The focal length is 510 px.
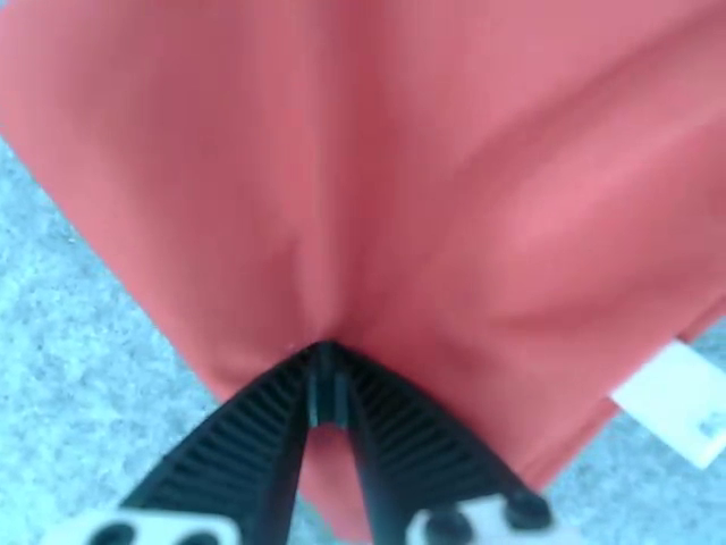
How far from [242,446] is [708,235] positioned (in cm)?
10.4

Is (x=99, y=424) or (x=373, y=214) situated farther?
(x=99, y=424)

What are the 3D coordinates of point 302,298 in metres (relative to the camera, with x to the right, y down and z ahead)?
(-0.014, 0.006, 0.120)

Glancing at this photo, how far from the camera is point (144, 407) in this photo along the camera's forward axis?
13.5cm

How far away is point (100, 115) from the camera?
11.0cm

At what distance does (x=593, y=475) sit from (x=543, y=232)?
2.79 inches

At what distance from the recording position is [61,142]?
0.369 feet

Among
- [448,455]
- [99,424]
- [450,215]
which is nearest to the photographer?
[448,455]

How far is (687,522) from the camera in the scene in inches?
5.48

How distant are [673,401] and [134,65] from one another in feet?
0.468

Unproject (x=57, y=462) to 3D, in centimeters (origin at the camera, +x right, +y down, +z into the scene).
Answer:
(-8.3, 5.1, 13.9)

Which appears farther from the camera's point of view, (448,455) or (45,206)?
(45,206)

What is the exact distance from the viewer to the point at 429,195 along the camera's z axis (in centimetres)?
11.3

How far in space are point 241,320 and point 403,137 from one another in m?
0.056

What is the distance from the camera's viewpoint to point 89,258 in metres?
0.127

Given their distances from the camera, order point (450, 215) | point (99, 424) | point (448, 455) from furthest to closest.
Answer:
point (99, 424), point (450, 215), point (448, 455)

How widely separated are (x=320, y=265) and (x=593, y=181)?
6.2 centimetres

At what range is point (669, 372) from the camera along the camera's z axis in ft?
0.386

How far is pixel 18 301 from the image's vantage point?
12.9 centimetres

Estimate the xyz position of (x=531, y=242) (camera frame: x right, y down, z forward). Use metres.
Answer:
(0.037, -0.007, 0.113)

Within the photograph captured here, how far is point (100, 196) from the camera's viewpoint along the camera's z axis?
11.5cm

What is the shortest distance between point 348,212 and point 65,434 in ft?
0.320
